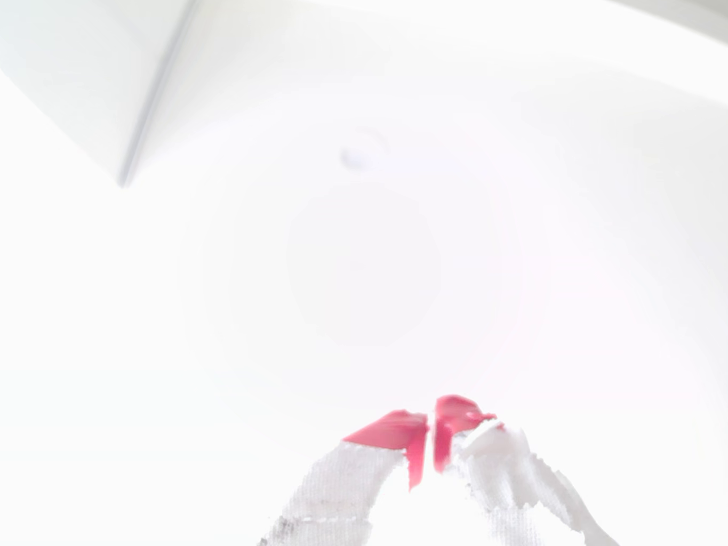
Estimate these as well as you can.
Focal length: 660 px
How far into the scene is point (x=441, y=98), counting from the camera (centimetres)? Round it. 22 centimetres
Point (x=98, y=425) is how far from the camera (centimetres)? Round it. 20 centimetres
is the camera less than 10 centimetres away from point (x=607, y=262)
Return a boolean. false
